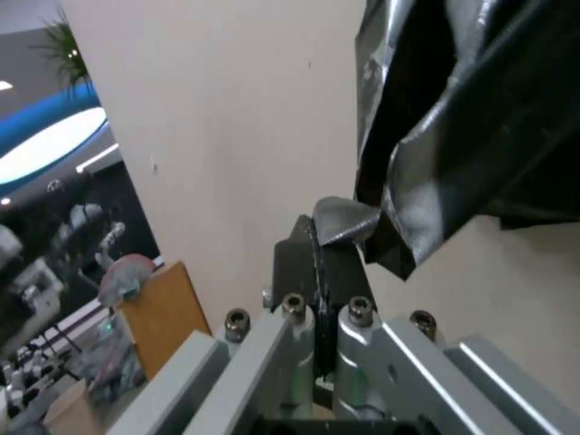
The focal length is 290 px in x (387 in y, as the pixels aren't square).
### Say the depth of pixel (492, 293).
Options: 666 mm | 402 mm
402 mm

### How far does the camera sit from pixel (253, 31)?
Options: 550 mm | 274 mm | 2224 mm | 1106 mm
550 mm

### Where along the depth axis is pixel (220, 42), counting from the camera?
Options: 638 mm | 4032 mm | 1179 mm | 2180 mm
638 mm

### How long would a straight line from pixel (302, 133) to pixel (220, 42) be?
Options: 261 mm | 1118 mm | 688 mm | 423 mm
261 mm

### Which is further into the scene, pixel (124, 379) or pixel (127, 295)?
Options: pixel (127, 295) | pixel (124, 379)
pixel (124, 379)

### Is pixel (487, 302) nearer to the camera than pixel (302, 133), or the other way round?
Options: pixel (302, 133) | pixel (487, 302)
pixel (487, 302)

